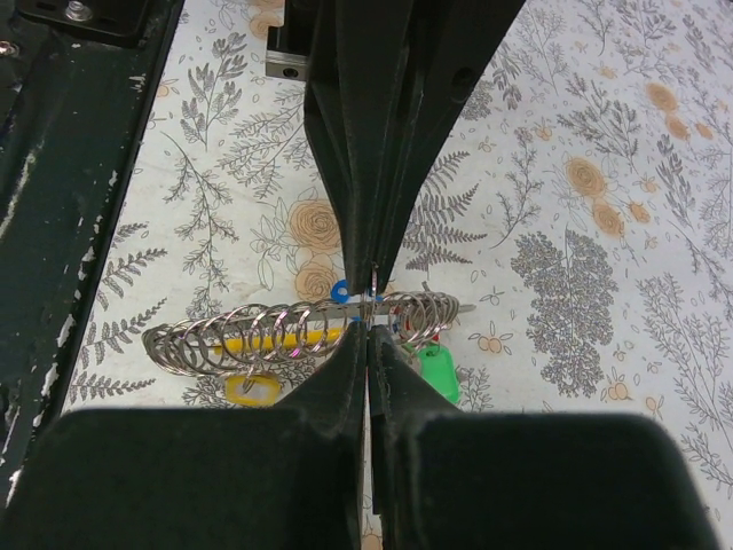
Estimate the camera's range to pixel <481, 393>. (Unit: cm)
About 26.7 cm.
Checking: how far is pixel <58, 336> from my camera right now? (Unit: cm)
About 21.5 cm.
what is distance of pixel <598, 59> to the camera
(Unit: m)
About 0.455 m.
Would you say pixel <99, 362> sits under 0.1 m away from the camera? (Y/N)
N.
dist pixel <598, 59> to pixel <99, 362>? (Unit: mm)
About 512 mm.
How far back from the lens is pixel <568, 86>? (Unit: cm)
About 42.0 cm.
